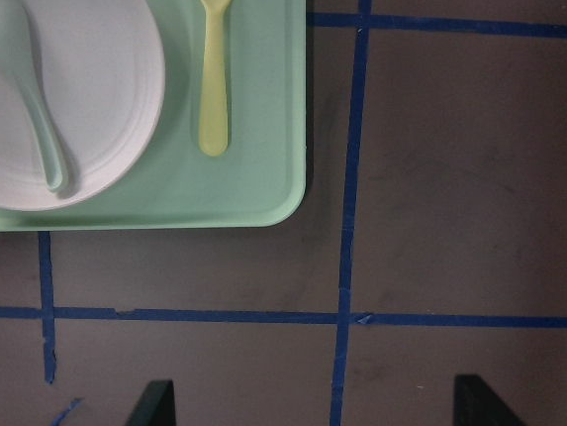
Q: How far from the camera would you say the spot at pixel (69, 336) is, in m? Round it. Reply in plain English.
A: The distance between the lens and the spot at pixel (69, 336) is 0.37 m.
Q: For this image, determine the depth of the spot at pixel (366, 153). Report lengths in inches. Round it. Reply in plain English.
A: From the viewpoint of this photo, the spot at pixel (366, 153) is 14 in away.
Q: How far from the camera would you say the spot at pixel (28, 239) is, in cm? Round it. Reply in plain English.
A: Along the camera's viewing axis, the spot at pixel (28, 239) is 36 cm out.
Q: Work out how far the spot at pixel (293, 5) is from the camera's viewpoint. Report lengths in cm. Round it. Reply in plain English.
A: Measured from the camera, the spot at pixel (293, 5) is 34 cm away.
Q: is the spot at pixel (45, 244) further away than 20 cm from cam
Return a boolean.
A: True
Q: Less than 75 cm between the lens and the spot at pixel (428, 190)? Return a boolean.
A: True
